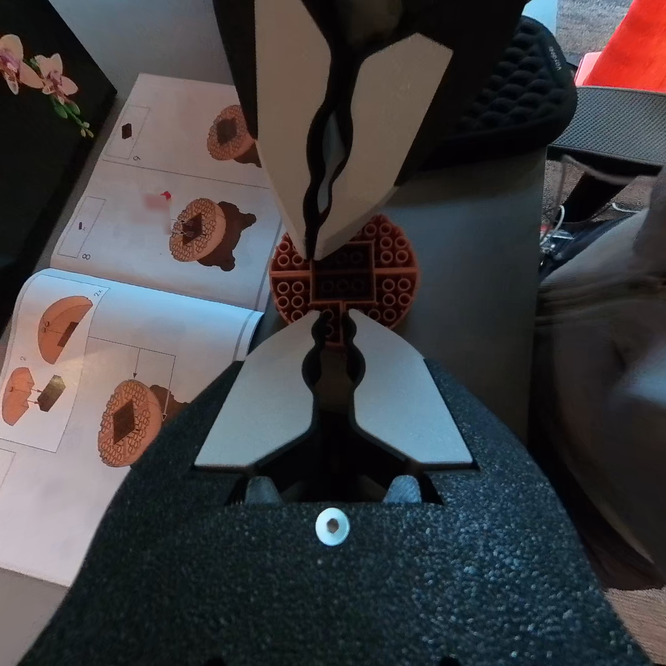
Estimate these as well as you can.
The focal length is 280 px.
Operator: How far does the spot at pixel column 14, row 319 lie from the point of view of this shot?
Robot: Looks like 204 mm.
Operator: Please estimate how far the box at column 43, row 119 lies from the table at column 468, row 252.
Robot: approx 327 mm
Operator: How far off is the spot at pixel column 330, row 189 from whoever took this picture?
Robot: 118 mm or so.
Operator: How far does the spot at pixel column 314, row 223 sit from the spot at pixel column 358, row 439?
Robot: roughly 103 mm
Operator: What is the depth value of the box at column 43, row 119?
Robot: Close to 204 mm.
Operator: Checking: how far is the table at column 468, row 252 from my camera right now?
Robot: I'd estimate 209 mm.
